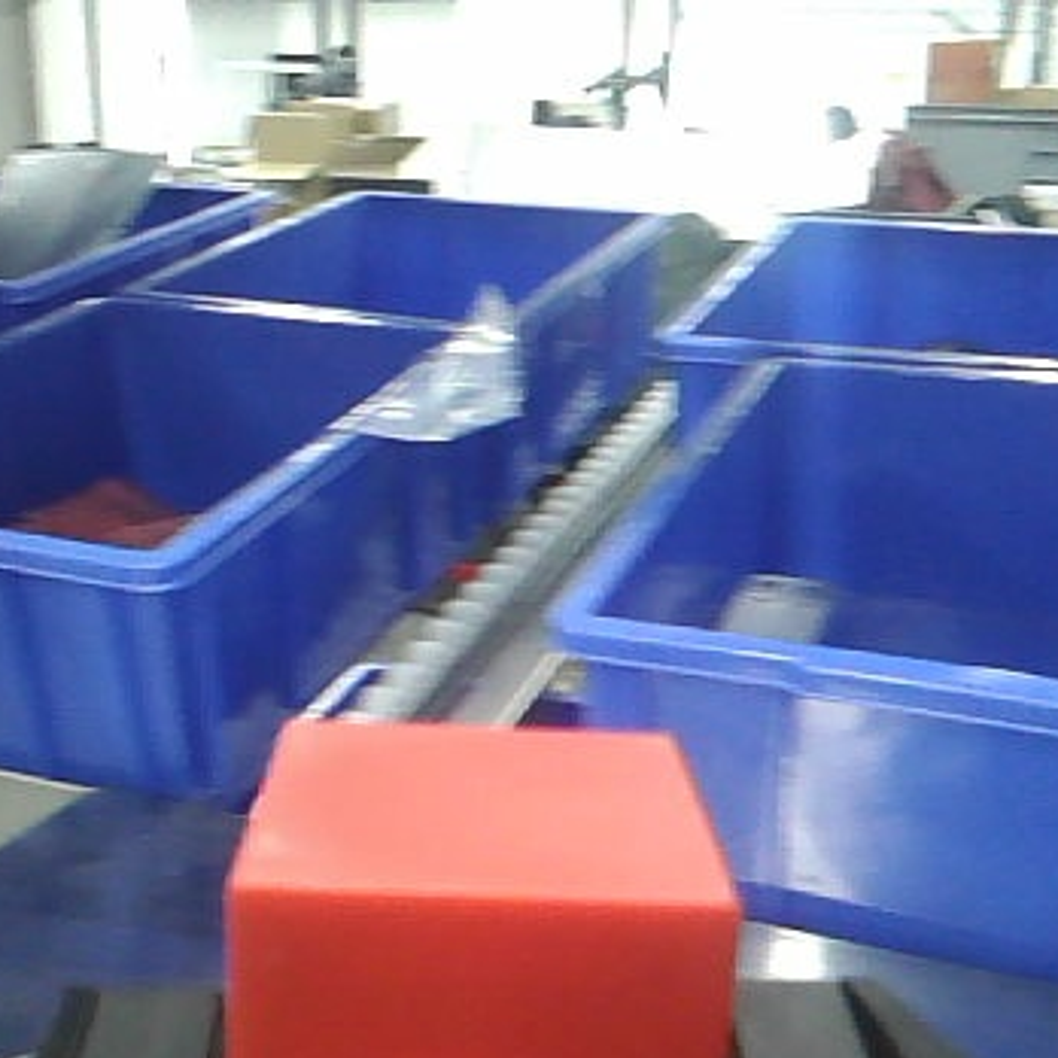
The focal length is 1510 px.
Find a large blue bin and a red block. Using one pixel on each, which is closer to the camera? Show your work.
Large blue bin: pixel (83, 661), depth ≈ 79.5 cm
Red block: pixel (481, 919), depth ≈ 9.7 cm
Compare the depths: 9.7 < 79.5
Answer: red block
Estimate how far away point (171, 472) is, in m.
1.239
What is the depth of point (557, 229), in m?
1.515
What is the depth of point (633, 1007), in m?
0.101
